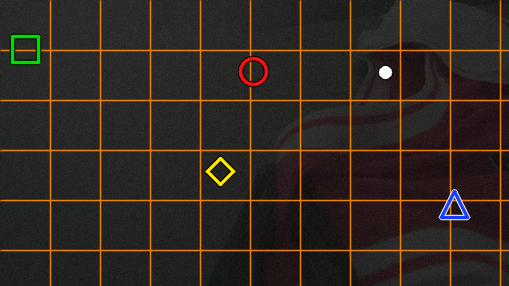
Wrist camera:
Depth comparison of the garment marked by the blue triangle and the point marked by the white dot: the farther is the point marked by the white dot.
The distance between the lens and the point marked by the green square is 104.7 cm.
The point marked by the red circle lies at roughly 21.7 cm from the camera.
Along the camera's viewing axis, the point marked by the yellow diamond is 15.6 cm out.
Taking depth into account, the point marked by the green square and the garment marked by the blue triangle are 137.3 cm apart.
